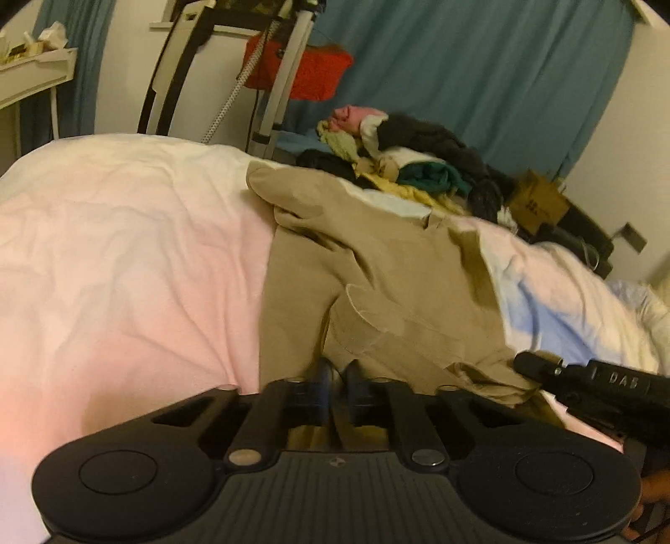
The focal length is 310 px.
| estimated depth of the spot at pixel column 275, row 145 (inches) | 39.6 |
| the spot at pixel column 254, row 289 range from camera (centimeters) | 21.8 |
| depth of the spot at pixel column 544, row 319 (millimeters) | 343 |
